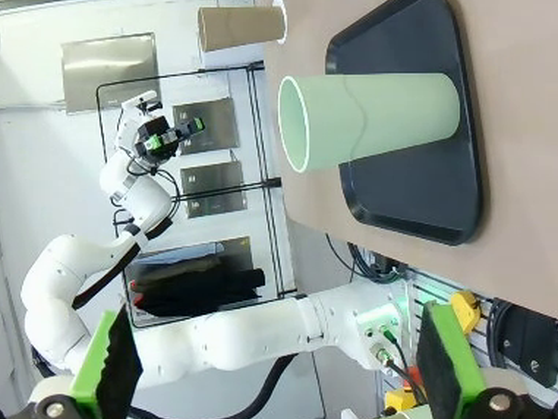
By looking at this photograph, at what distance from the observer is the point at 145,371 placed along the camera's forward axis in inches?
35.60

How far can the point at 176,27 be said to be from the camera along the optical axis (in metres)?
4.121

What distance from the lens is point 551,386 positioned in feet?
1.945

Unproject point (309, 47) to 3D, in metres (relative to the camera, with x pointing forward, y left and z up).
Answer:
(0.858, -0.052, 0.268)

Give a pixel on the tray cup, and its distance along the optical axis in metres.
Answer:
(372, 119), 0.447 metres

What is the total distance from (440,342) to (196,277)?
3790 millimetres

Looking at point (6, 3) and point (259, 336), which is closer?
point (259, 336)

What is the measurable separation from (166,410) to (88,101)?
2.608 metres

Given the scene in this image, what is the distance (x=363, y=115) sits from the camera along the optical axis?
0.443 metres

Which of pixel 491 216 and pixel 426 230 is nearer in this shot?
pixel 491 216

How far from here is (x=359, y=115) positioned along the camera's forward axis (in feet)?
1.450

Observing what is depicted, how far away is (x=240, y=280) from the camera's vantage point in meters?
3.937

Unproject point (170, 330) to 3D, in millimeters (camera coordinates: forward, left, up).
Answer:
(953, 198, -224)

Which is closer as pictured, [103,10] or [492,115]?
[492,115]

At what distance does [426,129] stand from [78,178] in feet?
12.981

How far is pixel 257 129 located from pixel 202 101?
0.485 metres

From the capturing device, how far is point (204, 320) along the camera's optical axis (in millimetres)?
956

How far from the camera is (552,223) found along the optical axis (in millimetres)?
385
